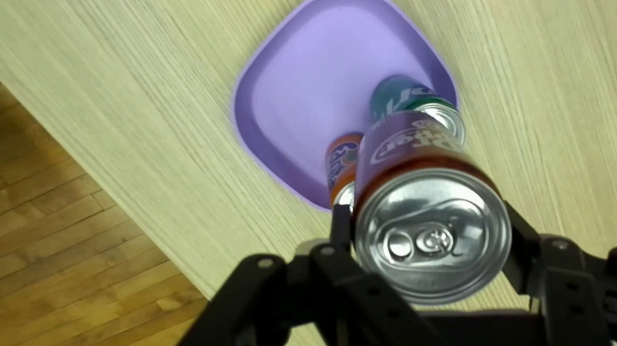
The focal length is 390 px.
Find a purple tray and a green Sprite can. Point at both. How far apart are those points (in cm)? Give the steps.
Purple tray: at (345, 42), depth ≈ 35.2 cm
Green Sprite can: at (400, 94), depth ≈ 31.9 cm
Difference across the image ≈ 7.0 cm
Depth difference = 35.2 - 31.9 = 3.3 cm
Total distance = √(difference across the image² + depth difference²) = √(7.0² + 3.3²) = 7.7 cm
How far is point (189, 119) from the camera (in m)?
0.374
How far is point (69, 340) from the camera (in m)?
1.350
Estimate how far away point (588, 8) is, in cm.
36.2
